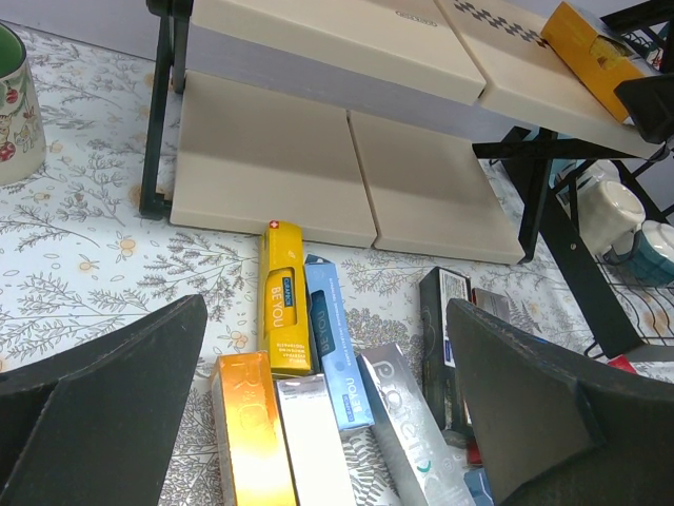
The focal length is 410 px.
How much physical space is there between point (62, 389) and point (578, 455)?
9.1 centimetres

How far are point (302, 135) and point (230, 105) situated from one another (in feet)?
0.326

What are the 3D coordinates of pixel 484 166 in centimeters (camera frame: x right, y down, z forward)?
(27.5, -16.0, 72.5)

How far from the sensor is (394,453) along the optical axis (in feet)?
1.153

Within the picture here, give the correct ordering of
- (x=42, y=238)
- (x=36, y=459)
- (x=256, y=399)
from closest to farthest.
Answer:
(x=36, y=459) → (x=256, y=399) → (x=42, y=238)

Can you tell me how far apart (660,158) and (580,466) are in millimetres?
508

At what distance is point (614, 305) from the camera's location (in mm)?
512

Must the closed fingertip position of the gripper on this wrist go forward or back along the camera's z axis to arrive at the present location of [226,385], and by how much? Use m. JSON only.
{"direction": "forward", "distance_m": 0.158}

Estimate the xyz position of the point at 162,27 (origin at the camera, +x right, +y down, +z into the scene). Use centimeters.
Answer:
(-14.7, -20.3, 36.2)

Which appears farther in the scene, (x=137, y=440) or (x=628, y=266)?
(x=628, y=266)

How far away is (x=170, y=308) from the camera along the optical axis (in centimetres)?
12.8

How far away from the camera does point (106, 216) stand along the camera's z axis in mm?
404

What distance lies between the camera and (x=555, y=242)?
59.7 cm

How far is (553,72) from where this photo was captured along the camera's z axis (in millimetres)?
438

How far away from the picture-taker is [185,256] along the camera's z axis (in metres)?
0.411

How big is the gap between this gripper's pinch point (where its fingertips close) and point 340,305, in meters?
0.246

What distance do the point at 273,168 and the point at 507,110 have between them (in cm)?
25.8

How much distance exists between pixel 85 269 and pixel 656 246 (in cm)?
76.8

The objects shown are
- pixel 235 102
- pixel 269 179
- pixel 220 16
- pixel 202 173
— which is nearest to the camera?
pixel 220 16

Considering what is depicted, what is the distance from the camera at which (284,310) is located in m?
0.387

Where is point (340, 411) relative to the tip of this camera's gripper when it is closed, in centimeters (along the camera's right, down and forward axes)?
(1.1, 10.9, 18.9)

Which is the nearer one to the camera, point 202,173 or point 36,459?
point 36,459

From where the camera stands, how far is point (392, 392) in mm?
366

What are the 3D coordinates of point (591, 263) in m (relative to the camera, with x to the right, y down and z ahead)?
(0.350, 0.008, 0.546)

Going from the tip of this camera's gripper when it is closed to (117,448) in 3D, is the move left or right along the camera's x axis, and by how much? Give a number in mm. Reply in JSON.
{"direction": "left", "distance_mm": 45}

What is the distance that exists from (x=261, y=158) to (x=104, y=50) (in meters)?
0.273

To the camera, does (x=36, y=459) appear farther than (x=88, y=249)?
No
